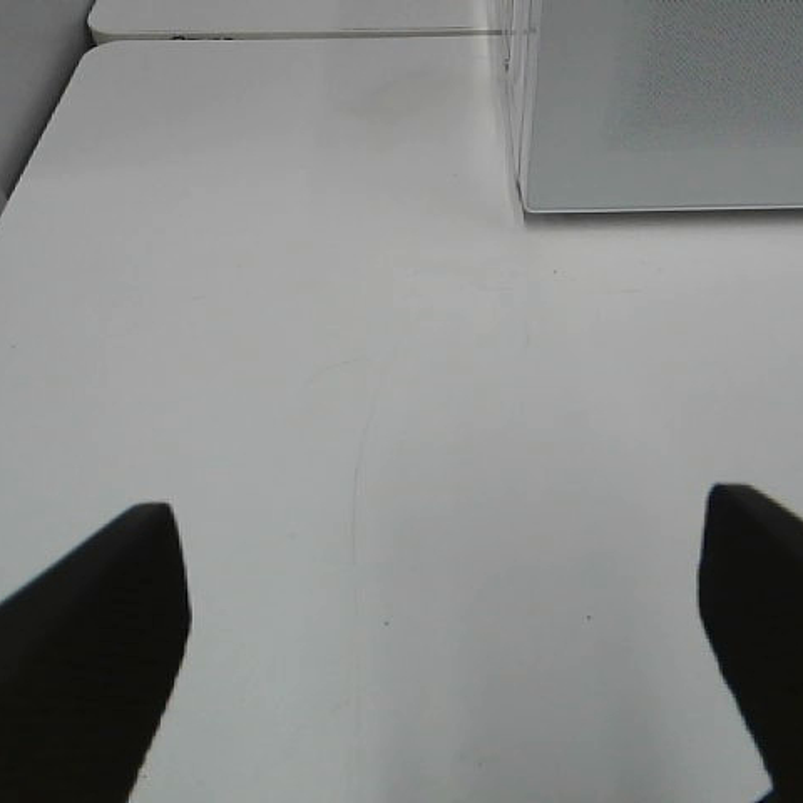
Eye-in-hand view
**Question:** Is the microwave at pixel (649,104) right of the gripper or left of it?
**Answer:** From what I can see, right.

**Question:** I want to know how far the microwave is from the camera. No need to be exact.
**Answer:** The camera is 18 in from the microwave.

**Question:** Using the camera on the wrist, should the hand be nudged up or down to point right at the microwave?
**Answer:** Up, in its own frame.

